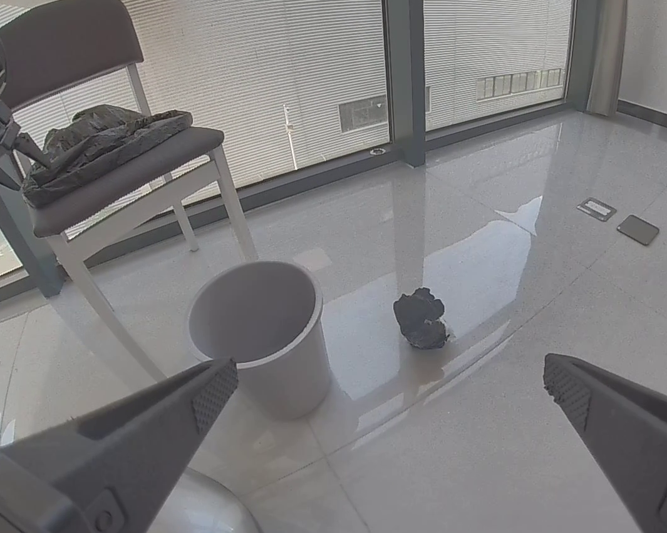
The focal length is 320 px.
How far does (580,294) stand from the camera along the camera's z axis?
2.188 feet

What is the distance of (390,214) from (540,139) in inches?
39.93

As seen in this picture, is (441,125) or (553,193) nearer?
(553,193)

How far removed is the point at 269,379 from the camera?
0.486 m

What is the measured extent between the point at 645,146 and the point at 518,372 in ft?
5.213

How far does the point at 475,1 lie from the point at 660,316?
57.72 inches

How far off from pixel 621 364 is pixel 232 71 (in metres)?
1.367

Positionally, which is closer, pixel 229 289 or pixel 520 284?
pixel 229 289

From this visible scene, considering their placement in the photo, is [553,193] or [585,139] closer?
[553,193]

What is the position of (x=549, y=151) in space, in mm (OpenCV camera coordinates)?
(1009, -512, 1227)

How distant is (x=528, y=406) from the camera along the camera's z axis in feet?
1.749

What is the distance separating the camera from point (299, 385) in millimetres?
539

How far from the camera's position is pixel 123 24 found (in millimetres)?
598

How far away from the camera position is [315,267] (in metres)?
0.919

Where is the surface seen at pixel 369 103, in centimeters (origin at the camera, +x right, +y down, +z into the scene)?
(13.4, -66.3, 120.3)

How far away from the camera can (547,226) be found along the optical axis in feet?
2.841

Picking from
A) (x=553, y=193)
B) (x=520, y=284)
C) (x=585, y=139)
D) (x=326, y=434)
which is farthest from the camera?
(x=585, y=139)

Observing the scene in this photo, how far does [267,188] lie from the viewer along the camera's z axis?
3.889ft

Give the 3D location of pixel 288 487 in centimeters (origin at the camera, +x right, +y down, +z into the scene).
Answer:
(-8.8, 38.8, 53.0)

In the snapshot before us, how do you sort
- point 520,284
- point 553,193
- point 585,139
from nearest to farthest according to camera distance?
point 520,284
point 553,193
point 585,139

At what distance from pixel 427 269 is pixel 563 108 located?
175.3 centimetres

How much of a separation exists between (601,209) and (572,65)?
1.406 metres

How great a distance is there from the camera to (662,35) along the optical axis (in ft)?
3.198
